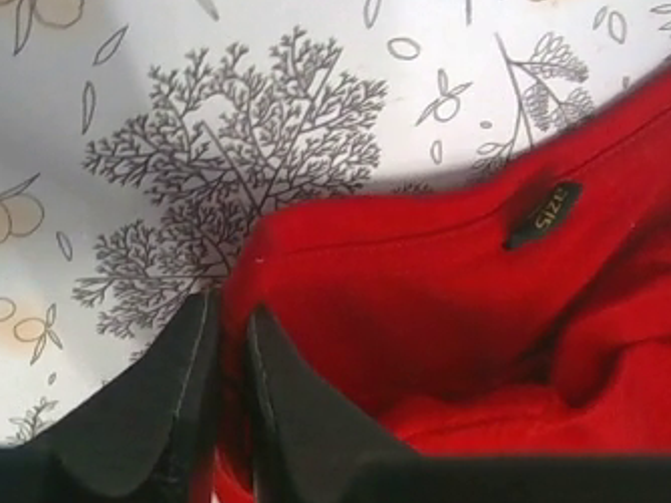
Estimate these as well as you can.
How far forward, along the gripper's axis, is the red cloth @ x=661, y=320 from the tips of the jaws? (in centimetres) Approximately 3.8cm.
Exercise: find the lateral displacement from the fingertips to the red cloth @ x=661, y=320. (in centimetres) Best guess: 12.1cm to the right.
